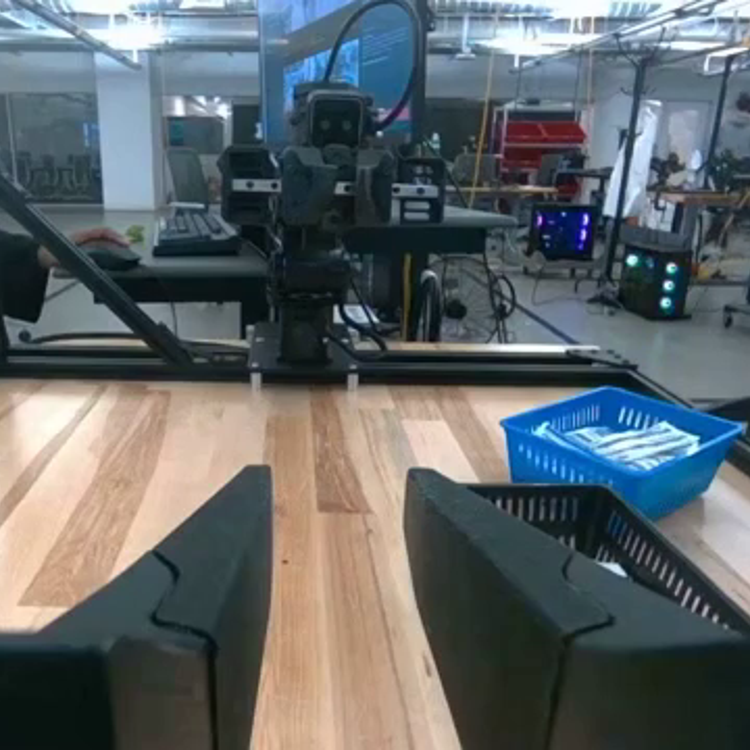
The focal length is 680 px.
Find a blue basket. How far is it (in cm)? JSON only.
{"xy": [661, 488], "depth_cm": 44.7}
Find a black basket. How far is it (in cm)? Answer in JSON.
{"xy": [578, 513], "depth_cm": 41.7}
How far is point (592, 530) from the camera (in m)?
0.41
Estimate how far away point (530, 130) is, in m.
3.73
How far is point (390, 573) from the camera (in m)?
0.41
